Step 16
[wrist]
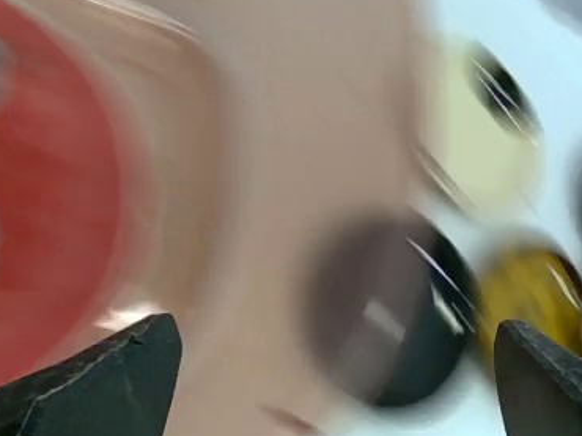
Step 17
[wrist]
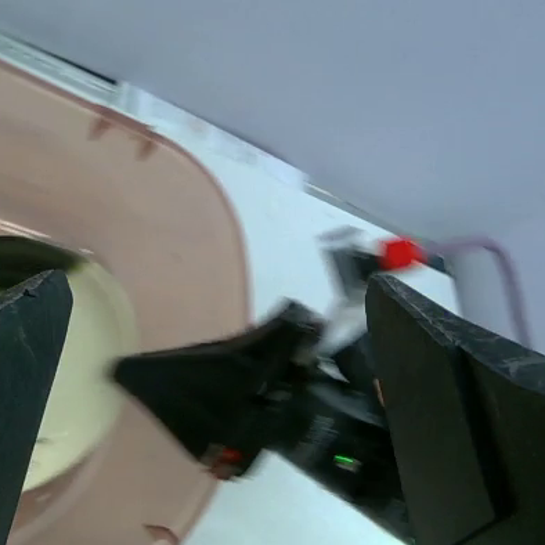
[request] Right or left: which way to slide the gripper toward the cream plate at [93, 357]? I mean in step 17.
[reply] left
